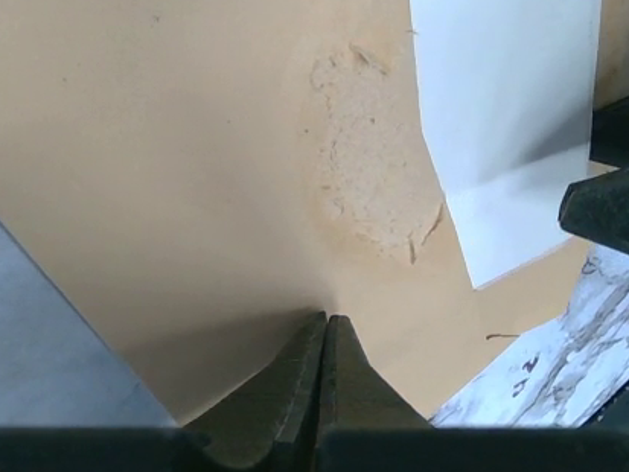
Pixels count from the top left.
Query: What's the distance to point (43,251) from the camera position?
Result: About 10.6 centimeters from the camera.
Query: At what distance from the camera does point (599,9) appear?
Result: 15.7 centimeters or so.
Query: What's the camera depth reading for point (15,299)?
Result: Depth: 10.6 centimeters.
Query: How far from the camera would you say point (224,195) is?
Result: Point (224,195) sits about 12.0 centimeters away.
